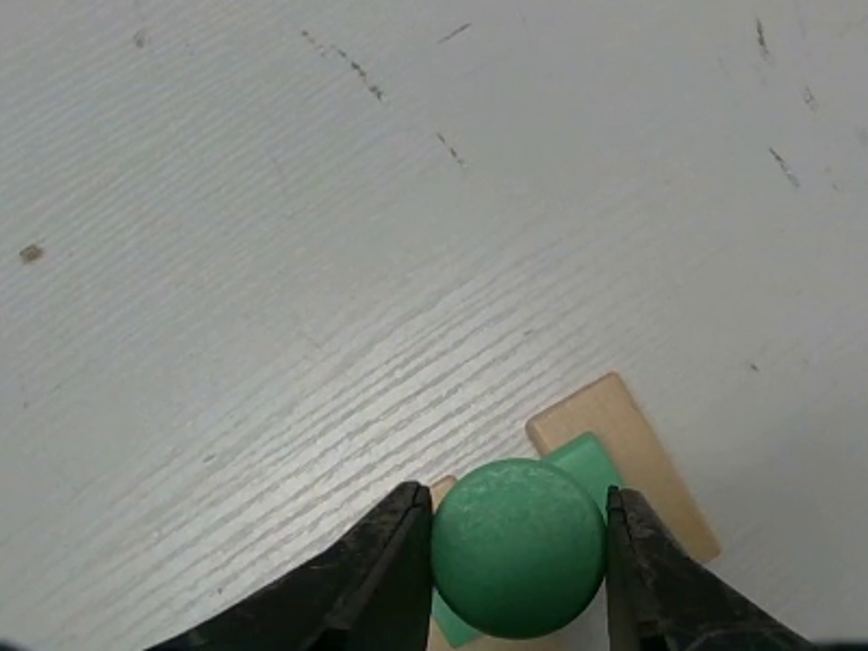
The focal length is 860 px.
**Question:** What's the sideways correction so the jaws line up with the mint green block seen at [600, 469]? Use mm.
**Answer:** Best guess: 17 millimeters to the right.

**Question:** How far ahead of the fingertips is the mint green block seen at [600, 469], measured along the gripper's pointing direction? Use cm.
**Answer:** Close to 4.8 centimeters.

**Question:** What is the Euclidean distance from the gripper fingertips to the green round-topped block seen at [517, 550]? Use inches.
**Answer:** Approximately 0.6 inches.

